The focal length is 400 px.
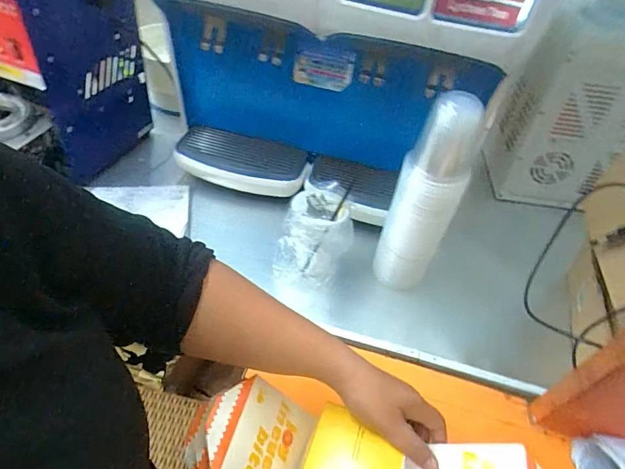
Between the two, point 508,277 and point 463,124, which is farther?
point 508,277

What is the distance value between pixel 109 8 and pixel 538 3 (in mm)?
679

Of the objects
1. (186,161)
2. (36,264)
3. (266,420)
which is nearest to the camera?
(36,264)

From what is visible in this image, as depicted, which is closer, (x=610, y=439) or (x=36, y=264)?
(x=36, y=264)

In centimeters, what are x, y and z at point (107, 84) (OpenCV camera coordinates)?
(-39.3, -28.7, 77.0)

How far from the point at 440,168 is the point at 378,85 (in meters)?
0.199

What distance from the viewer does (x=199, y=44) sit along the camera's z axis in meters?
0.680

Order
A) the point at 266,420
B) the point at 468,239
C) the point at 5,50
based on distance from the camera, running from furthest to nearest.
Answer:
the point at 468,239 > the point at 5,50 > the point at 266,420

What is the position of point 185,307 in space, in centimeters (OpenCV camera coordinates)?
(-12.5, 7.1, 39.2)

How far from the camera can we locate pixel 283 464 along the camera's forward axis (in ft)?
1.361

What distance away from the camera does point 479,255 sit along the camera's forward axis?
856 mm

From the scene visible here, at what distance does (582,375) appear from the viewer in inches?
18.21

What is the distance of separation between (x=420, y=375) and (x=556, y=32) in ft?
2.039

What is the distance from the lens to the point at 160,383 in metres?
0.409

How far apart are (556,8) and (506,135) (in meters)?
0.395

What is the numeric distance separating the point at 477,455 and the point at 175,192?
64.8cm

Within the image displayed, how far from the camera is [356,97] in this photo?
2.369 feet

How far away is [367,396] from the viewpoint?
0.396 m

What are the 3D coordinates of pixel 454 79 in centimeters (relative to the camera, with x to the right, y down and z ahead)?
(21.6, -23.5, 60.8)

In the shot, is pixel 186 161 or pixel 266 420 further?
pixel 186 161

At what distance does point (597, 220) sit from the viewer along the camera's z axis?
0.520 meters

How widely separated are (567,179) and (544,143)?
98mm

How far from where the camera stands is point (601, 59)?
0.668 meters
